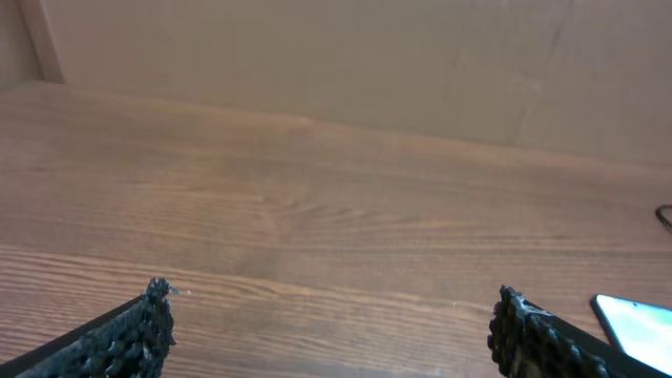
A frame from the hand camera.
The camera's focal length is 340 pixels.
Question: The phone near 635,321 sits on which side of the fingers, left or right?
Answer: right

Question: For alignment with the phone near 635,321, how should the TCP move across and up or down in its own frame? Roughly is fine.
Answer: 27 centimeters to the right, then 17 centimeters down

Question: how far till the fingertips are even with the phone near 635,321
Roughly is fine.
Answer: 16 centimeters

